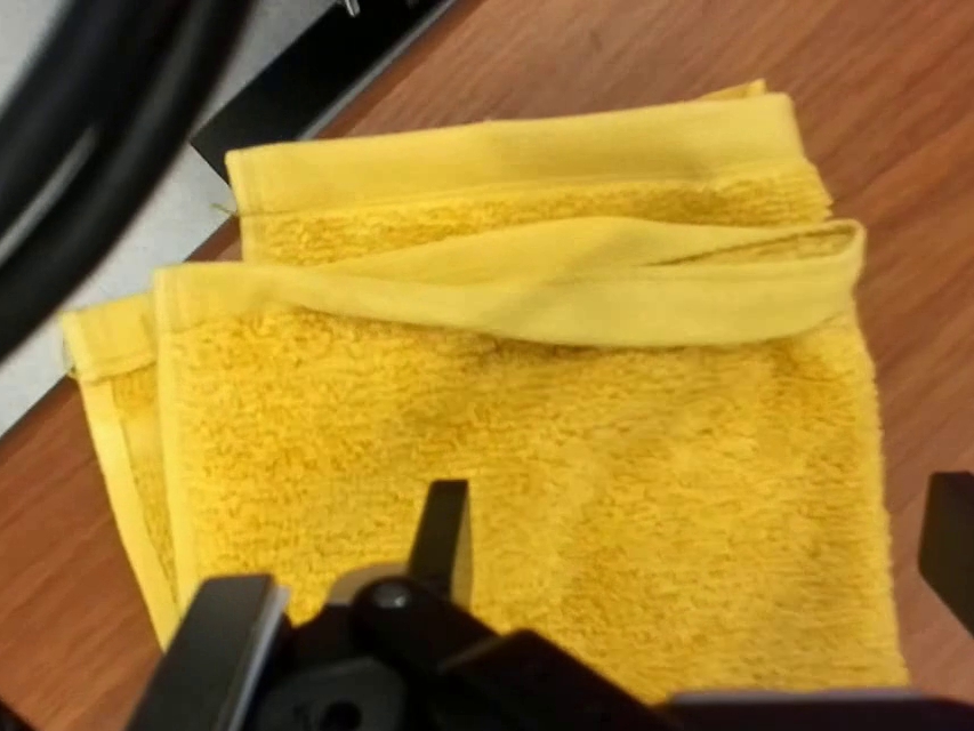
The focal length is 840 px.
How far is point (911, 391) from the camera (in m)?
0.221
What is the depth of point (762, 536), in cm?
20.6
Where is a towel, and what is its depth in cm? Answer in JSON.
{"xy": [556, 456], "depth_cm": 19.9}
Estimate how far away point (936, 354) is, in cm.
22.0
